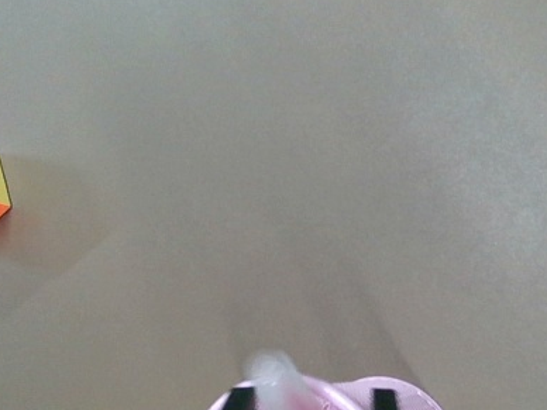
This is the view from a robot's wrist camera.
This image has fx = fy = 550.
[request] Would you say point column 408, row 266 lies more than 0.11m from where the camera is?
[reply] Yes
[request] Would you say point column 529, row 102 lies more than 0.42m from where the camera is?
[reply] No
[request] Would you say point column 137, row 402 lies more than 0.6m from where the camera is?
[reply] No
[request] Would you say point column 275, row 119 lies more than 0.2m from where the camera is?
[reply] Yes
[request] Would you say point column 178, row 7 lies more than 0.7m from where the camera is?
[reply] No
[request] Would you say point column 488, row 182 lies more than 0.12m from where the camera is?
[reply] Yes
